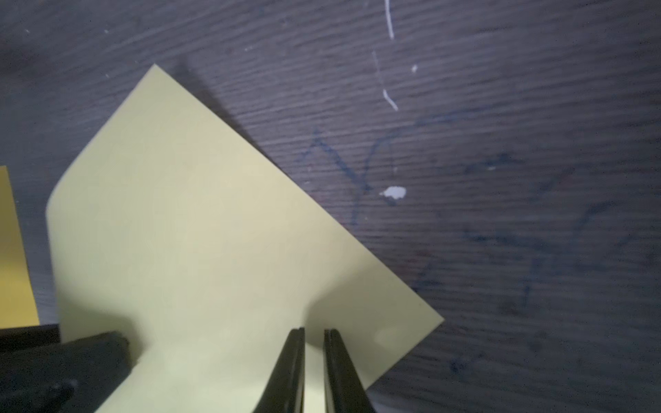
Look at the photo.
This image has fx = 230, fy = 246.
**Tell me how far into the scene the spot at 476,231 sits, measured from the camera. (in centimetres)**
7.5

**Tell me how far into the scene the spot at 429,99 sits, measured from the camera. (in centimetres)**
7.5

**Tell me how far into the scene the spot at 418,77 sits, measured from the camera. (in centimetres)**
7.5

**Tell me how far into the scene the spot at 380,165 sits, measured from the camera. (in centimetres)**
8.2

